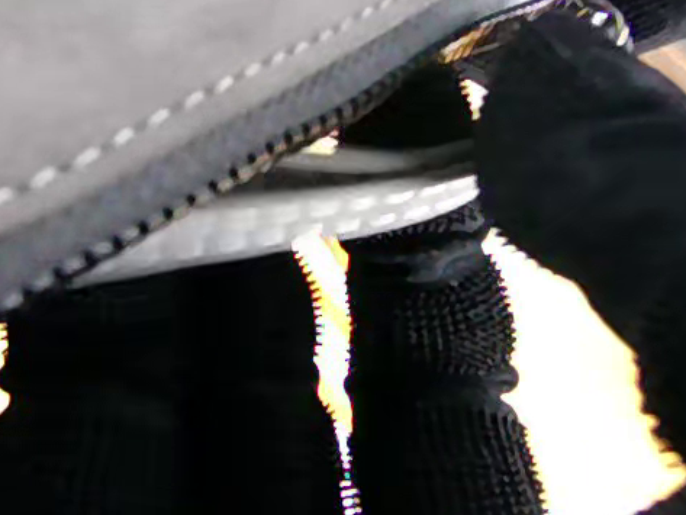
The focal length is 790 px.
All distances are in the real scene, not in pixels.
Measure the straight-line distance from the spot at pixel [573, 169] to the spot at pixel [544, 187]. approximately 0.3cm
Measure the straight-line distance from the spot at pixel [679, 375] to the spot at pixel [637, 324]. approximately 0.5cm
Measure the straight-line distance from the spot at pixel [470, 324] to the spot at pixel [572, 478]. approximately 51.4cm
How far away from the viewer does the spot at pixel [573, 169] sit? approximately 7.6cm
